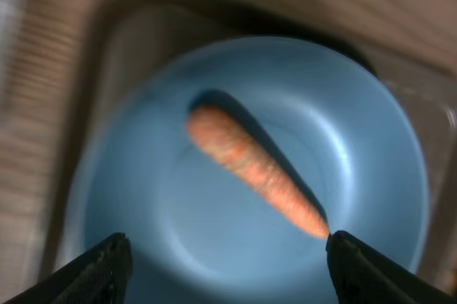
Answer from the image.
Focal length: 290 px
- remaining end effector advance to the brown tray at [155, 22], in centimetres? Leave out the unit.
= 12.4
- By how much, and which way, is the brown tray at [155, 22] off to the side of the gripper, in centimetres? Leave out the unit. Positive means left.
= +4.4
